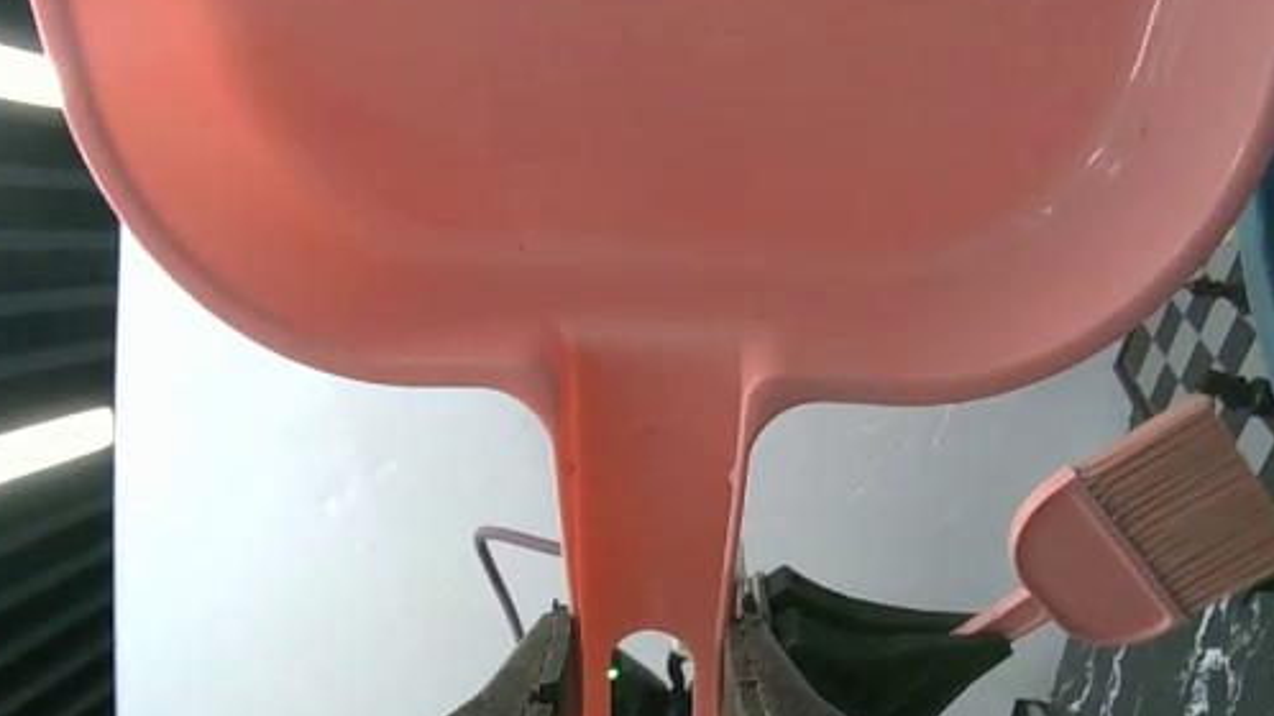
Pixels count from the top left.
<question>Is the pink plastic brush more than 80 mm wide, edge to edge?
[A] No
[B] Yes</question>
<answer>[B]</answer>
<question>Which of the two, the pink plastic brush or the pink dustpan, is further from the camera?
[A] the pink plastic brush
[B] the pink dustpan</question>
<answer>[A]</answer>
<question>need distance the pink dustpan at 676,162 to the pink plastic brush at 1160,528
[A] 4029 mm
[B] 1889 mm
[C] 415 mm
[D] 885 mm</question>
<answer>[C]</answer>
